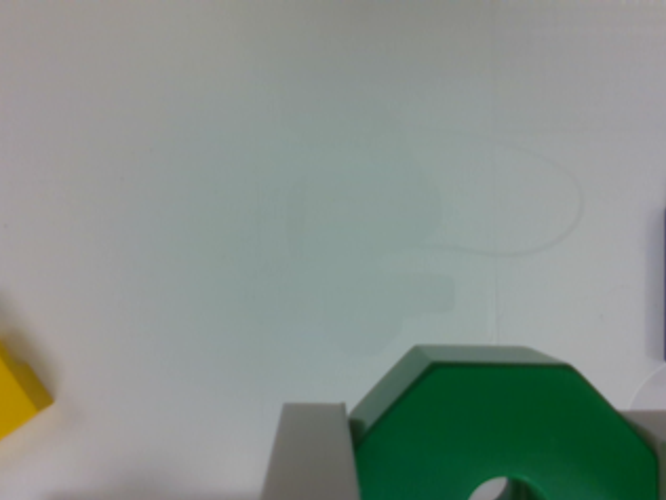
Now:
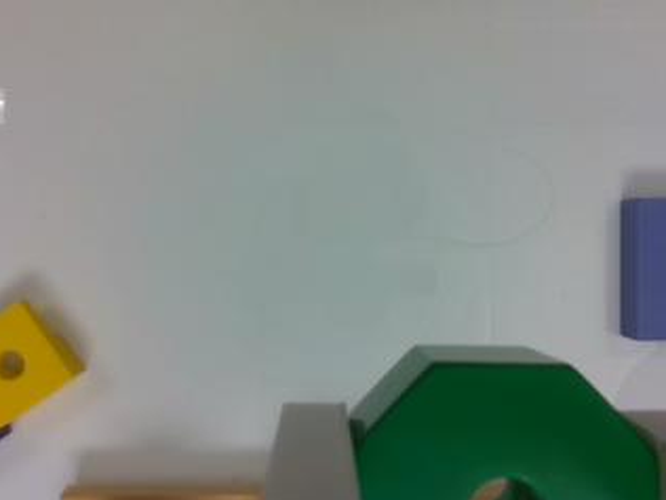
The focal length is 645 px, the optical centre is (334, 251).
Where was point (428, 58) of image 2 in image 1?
[445, 46]
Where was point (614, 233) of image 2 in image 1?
[656, 245]
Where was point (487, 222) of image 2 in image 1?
[513, 233]
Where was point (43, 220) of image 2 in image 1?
[5, 231]
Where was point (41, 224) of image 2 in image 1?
[3, 236]
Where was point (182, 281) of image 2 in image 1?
[164, 300]
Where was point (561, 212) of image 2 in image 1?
[596, 221]
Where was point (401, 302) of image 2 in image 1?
[414, 324]
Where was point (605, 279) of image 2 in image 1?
[647, 298]
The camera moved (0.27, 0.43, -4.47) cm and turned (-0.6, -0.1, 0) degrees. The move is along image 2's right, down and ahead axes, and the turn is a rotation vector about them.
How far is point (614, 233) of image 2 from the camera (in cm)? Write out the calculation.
Match in image 1: (656, 245)
Lens distortion: small
With the camera's turn undone = (656, 245) rotated by (0.6, 0.1, 0) degrees = (657, 238)
Shift in x = 657 - 614 = 43 px
Pixels from centre = 657 - 334 = 323 px
Depth = (focal length * move right - pixels from centre * move ahead) / shift = (645 * 0.27 - 323 * (-4.47)) / 43 = (174.15 - (-1443.81)) / 43 = 1617.96 / 43 = 37.6 cm
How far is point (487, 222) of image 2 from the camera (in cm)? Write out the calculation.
Match in image 1: (513, 233)
Lens distortion: small
With the camera's turn undone = (513, 233) rotated by (0.6, 0.1, 0) degrees = (514, 226)
Shift in x = 514 - 487 = 27 px
Pixels from centre = 514 - 334 = 180 px
Depth = (focal length * move right - pixels from centre * move ahead) / shift = (645 * 0.27 - 180 * (-4.47)) / 27 = (174.15 - (-804.6)) / 27 = 978.75 / 27 = 36.2 cm
